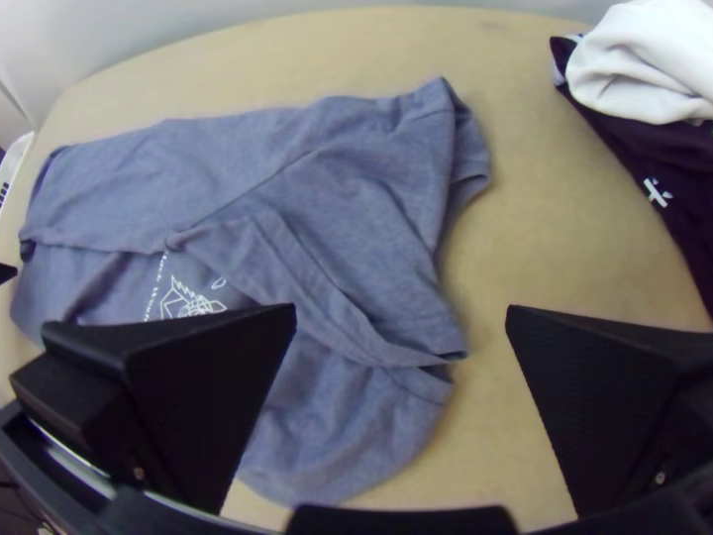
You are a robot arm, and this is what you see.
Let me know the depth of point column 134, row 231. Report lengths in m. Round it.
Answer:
~0.26 meters
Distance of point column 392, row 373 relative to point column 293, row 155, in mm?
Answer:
~165 millimeters
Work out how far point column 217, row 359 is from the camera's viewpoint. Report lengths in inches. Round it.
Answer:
~3 inches
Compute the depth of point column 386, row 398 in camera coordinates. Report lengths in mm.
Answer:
~186 millimeters
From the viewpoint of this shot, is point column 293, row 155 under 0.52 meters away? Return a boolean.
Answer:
true
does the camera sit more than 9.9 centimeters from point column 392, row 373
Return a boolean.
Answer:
true
